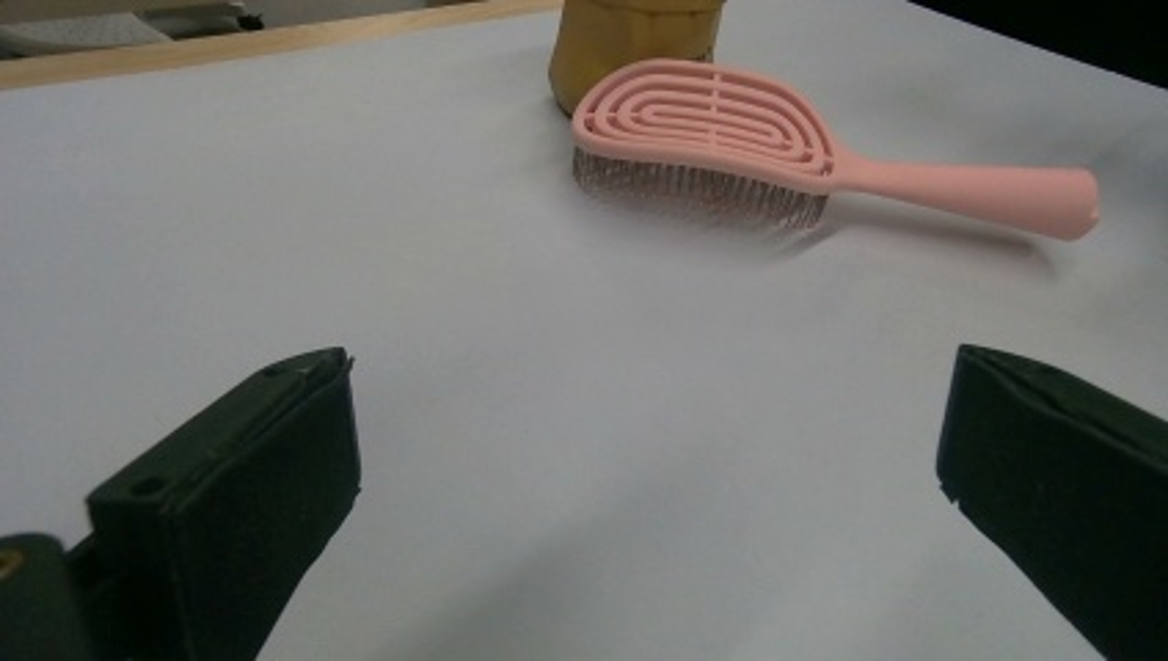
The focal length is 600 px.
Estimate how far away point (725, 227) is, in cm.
25.4
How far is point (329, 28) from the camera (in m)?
0.41
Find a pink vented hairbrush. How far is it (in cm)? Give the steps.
Location: (703, 136)
Endpoints: (574, 113), (1097, 210)
Size in pixels = √((1097 - 574)² + (210 - 113)²) = 532 px
Physical size ≈ 21.9 cm
Depth = focal length × physical size / size in pixels = 600 × 21.9 / 532 = 24.7 cm
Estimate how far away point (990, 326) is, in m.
0.23
